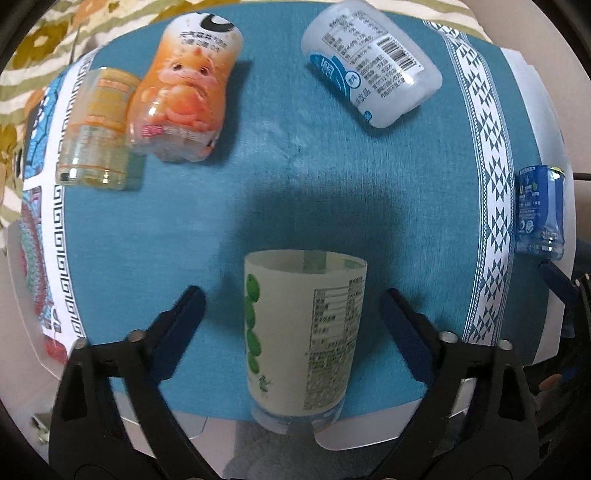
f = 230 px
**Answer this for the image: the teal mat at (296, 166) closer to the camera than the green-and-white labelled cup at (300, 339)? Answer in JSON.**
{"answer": false}

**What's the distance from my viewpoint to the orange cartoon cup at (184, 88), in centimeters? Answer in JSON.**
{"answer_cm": 8.8}

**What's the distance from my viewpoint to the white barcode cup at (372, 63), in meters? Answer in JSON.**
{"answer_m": 0.091}

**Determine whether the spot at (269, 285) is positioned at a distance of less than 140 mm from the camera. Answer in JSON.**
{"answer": true}

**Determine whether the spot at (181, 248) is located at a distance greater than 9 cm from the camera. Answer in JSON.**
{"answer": true}

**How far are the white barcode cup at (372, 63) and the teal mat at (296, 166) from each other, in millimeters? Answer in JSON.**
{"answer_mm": 81}

